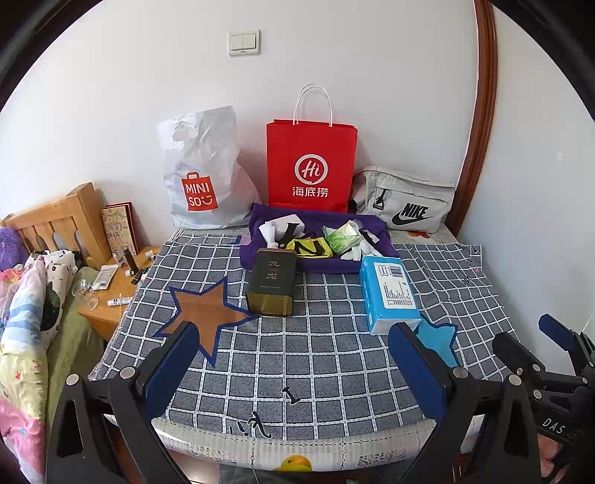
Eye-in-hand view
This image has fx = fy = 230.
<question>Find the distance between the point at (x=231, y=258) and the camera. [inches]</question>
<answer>about 20.4 in</answer>
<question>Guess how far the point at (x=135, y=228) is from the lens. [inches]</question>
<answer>about 30.7 in</answer>
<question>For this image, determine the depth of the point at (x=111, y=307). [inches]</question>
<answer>about 22.3 in</answer>
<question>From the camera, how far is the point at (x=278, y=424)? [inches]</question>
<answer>about 10.1 in</answer>
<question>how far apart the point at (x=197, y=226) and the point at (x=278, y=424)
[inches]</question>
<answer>about 20.6 in</answer>
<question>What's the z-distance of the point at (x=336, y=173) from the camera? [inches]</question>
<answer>about 22.3 in</answer>
